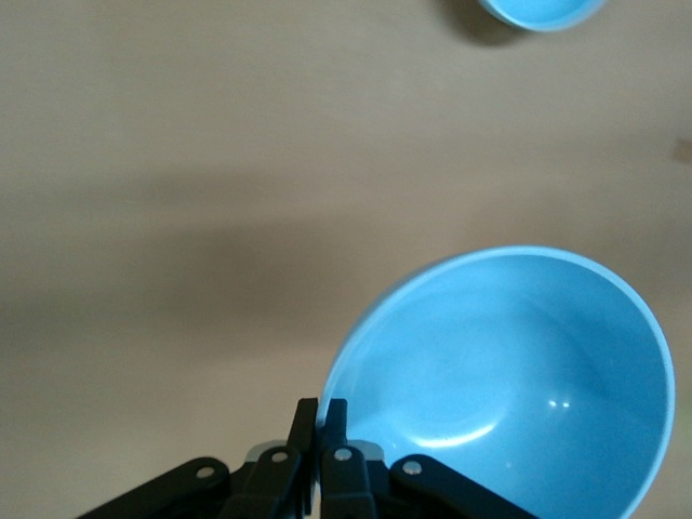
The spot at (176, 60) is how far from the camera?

35.0 cm

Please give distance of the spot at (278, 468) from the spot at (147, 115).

34.8 cm

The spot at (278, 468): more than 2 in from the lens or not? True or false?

true

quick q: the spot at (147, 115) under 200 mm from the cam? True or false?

false

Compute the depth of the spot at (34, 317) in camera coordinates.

41.1 cm

